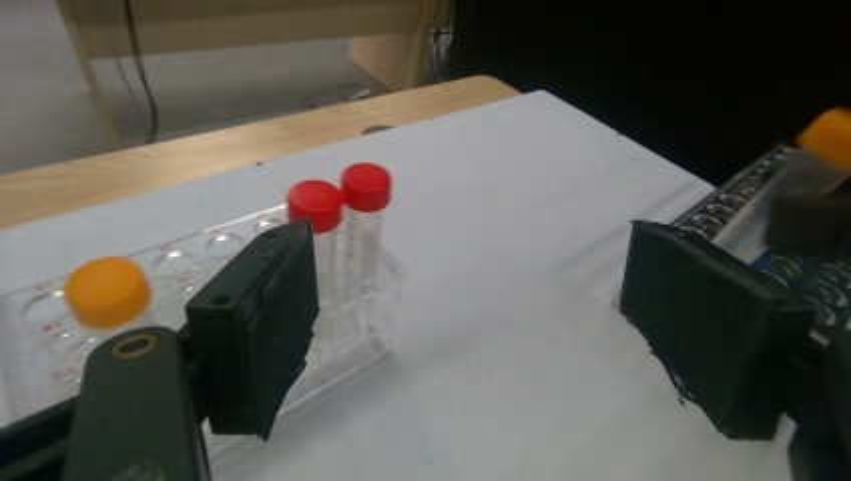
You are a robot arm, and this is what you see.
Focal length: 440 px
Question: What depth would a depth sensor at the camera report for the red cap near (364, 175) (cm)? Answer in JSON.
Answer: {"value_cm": 17.9}

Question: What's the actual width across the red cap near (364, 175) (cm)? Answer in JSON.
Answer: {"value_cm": 1.8}

